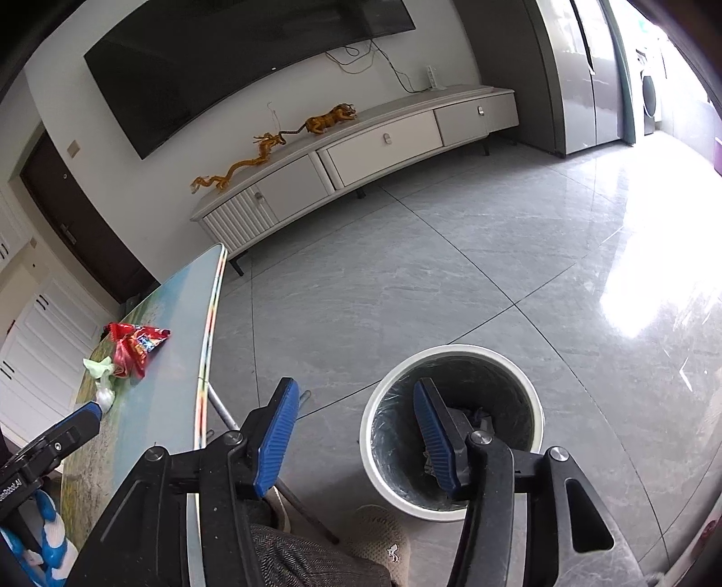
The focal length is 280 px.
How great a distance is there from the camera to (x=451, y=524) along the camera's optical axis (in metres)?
0.417

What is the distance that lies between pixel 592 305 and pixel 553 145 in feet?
3.603

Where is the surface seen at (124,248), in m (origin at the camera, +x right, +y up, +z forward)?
(-1.964, 0.558, 1.688)

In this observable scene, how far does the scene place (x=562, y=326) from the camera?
586mm

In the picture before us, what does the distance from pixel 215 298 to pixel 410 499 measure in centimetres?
37.9

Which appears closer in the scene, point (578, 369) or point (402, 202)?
point (578, 369)

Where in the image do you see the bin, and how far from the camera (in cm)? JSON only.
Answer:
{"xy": [451, 357], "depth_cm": 39.2}

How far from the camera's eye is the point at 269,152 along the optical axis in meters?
1.154

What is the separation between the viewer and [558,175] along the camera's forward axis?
955mm

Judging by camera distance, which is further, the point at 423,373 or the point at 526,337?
the point at 526,337

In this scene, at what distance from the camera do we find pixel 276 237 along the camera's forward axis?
4.678ft

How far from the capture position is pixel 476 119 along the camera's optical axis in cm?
108.4

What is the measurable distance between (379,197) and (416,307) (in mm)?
752

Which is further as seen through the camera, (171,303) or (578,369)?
(578,369)

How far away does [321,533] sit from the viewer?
1.489 feet

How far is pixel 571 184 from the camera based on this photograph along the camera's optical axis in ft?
2.939

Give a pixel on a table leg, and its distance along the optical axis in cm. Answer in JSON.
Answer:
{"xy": [221, 411], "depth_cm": 39.6}

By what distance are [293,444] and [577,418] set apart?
705mm

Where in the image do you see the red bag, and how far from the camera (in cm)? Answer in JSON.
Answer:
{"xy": [136, 343], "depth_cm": 28.6}

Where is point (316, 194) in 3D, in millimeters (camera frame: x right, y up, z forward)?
(-182, 550, 1182)
